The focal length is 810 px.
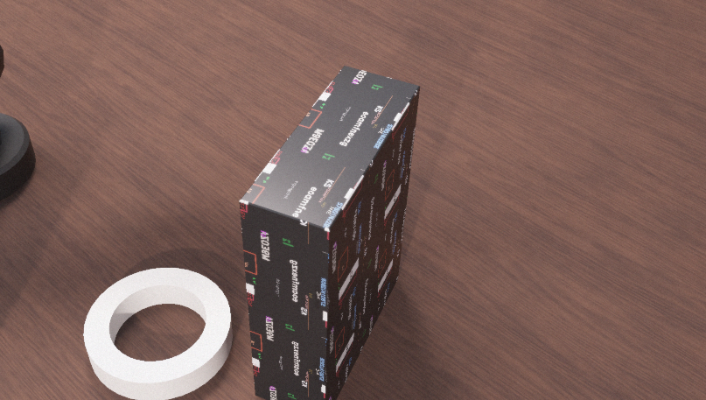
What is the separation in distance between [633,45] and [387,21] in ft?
1.010

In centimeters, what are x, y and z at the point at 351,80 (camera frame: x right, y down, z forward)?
(-0.1, -8.4, 56.9)

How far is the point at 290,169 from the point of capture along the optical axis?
1.636 ft

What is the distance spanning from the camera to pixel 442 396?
0.626 metres

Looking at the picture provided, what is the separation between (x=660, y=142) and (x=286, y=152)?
51.6cm

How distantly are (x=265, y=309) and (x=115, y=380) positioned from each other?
0.487 feet

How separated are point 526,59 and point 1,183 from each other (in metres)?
0.601

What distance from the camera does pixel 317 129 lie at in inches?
20.81

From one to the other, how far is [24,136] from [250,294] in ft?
1.218

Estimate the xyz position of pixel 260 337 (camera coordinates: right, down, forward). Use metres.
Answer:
(-0.065, 0.096, 0.564)

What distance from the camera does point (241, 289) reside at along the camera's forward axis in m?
0.697

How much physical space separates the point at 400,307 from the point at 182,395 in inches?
7.65

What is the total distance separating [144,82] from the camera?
35.83 inches

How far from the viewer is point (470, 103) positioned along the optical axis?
2.966 feet

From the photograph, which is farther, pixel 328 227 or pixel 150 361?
pixel 150 361

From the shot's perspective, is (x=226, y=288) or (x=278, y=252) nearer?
(x=278, y=252)

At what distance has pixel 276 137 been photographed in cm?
84.8

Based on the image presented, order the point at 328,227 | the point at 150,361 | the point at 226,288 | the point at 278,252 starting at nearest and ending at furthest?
1. the point at 328,227
2. the point at 278,252
3. the point at 150,361
4. the point at 226,288

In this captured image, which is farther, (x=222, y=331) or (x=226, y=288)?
(x=226, y=288)

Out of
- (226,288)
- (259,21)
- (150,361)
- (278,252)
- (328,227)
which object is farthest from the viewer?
(259,21)

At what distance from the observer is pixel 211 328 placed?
2.084 ft

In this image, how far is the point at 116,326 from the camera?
655 millimetres

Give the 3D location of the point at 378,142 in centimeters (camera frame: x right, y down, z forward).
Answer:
(1.6, -3.7, 52.1)
